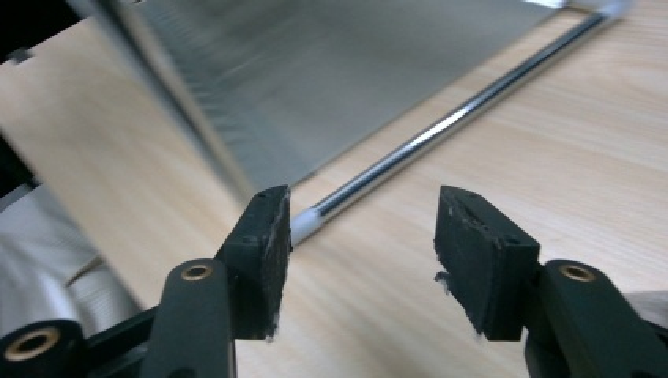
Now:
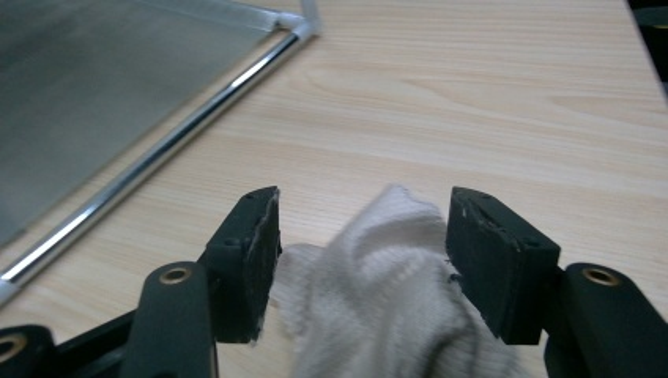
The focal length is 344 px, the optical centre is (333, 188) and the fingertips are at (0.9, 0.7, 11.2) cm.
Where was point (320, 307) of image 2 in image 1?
out of view
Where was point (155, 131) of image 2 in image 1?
[421, 106]
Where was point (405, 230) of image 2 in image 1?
out of view
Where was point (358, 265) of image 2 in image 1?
out of view
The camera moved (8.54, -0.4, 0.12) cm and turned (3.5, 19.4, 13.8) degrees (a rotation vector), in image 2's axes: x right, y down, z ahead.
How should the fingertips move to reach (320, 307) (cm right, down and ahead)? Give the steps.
Match in image 1: out of view, so can't triangulate
Depth ≈ 11.9 cm
Right of the camera = (x − centre x) × depth / focal length = (320 − 333) × 11.9 / 344 = -0.4 cm
Down from the camera = (y − centre y) × depth / focal length = (307 − 188) × 11.9 / 344 = 4.1 cm
From the fingertips = (right, down, depth) − fingertips = (-0.4, 4.1, 11.9) − (0.9, 0.7, 11.2) = (-1.3, 3.4, 0.7) cm
Between the fingers? no
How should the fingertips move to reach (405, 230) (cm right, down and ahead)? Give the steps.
Match in image 1: out of view, so can't triangulate
Depth ≈ 13.3 cm
Right of the camera = (x − centre x) × depth / focal length = (405 − 333) × 13.3 / 344 = 2.8 cm
Down from the camera = (y − centre y) × depth / focal length = (230 − 188) × 13.3 / 344 = 1.6 cm
From the fingertips = (right, down, depth) − fingertips = (2.8, 1.6, 13.3) − (0.9, 0.7, 11.2) = (1.9, 0.9, 2.1) cm
Between the fingers? no
